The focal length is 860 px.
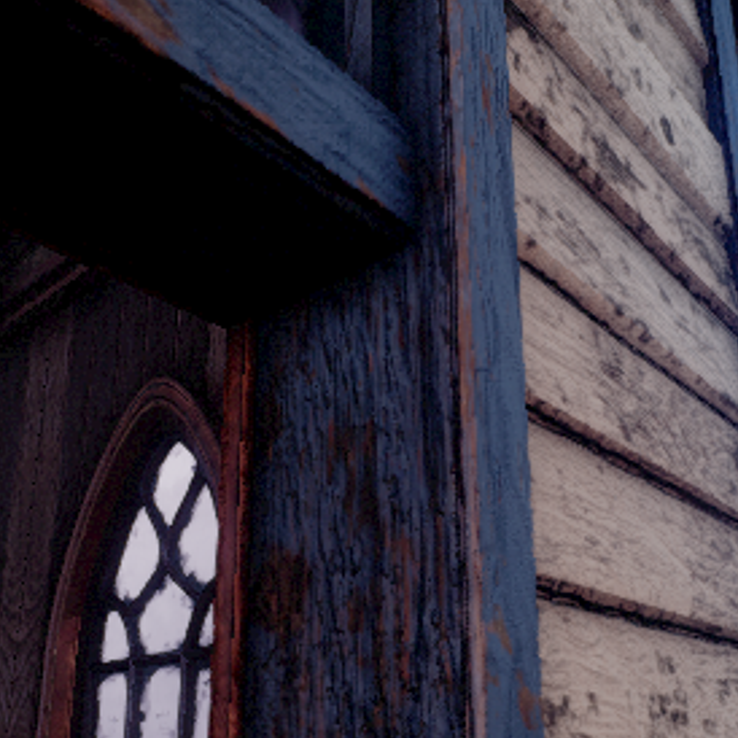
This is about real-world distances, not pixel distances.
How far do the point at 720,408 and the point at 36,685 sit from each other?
9.33 feet

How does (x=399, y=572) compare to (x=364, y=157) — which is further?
(x=364, y=157)

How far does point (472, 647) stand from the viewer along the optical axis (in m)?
0.62

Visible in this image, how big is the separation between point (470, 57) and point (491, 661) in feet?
1.84

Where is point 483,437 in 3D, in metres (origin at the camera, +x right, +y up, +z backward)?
(0.09, -0.06, -0.70)

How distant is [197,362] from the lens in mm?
3165

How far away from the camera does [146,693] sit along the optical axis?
485 centimetres

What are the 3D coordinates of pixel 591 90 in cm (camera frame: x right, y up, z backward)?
(36, 43, -147)

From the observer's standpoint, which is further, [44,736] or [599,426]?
[44,736]

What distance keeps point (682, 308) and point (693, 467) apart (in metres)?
0.32

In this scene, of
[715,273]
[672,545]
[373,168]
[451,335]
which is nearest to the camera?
[451,335]

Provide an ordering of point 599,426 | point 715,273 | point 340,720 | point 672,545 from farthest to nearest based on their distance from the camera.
point 715,273, point 672,545, point 599,426, point 340,720

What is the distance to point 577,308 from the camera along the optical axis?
1207mm

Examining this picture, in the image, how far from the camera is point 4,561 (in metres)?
3.76

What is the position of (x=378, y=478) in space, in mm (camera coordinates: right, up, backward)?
(9, -96, -735)

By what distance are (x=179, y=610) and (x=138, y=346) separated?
235 cm

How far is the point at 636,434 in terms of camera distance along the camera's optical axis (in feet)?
3.95

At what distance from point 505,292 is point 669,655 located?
25.0 inches

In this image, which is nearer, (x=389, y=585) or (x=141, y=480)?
(x=389, y=585)

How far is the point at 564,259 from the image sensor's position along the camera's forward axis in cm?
117

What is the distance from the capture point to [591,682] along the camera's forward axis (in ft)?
3.08

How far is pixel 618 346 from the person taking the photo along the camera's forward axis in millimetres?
1275

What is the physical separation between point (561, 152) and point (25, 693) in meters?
3.04
